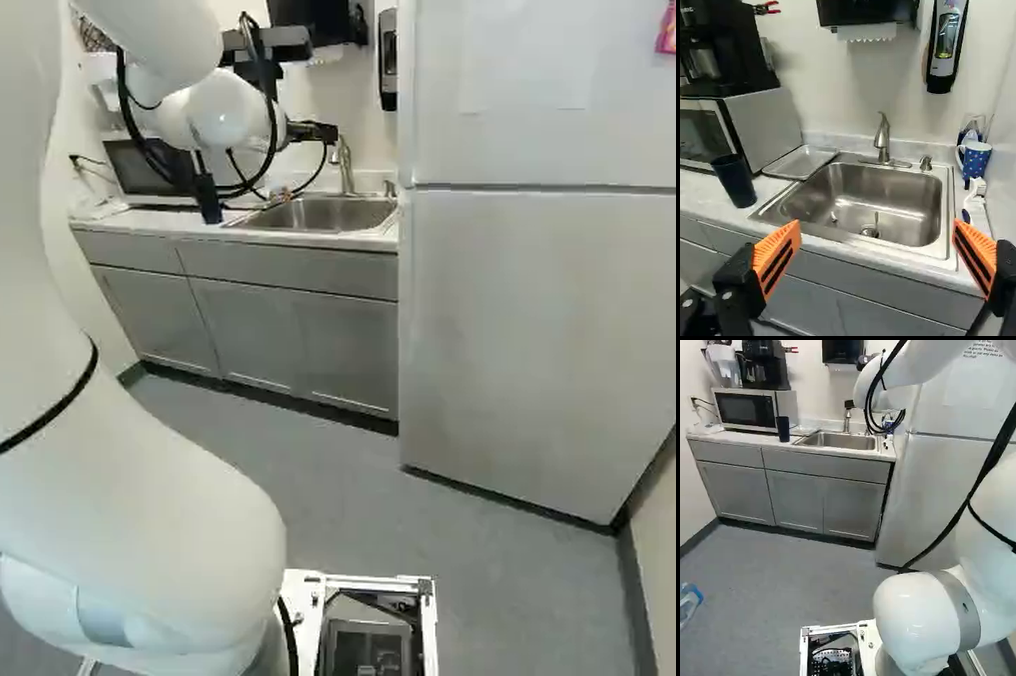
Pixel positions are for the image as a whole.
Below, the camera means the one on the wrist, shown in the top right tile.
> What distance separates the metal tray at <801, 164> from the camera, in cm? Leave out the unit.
93
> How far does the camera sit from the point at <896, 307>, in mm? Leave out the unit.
500
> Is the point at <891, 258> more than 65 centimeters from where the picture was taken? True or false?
False.
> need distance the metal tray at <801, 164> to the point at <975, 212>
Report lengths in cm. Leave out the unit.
74
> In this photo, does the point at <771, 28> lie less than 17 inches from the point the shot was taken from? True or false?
False.
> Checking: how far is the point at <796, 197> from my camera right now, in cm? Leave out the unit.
74
